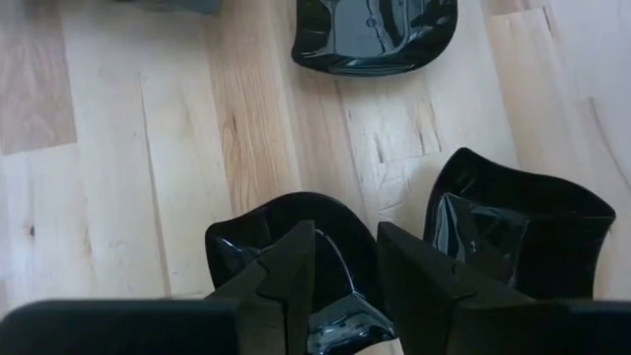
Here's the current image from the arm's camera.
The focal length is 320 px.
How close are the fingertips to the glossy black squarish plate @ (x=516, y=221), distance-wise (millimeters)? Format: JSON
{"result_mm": 120}
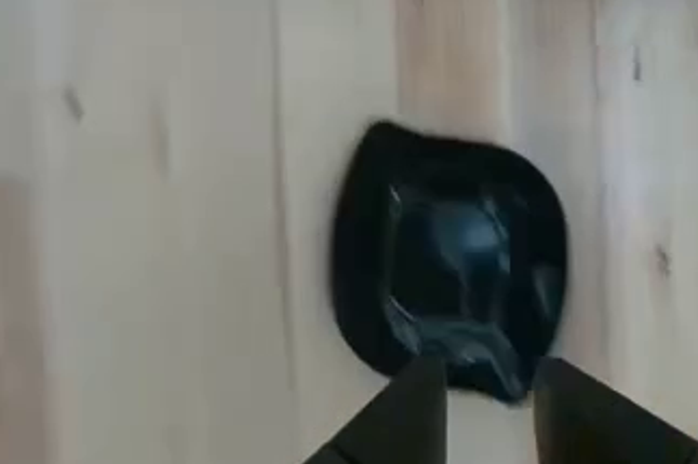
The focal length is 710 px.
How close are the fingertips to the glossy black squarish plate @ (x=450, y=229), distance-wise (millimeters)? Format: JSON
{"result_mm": 150}
